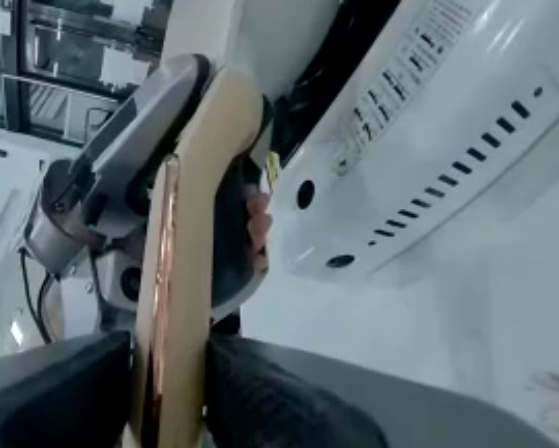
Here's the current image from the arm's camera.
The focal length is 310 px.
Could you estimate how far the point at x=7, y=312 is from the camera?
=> about 137.3 inches
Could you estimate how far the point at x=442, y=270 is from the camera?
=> about 8.9 inches
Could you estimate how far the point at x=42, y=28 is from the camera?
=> about 86.8 inches
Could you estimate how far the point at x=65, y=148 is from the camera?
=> about 131.4 inches
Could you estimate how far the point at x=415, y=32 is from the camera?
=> about 6.8 inches
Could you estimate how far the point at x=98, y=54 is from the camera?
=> about 104.0 inches
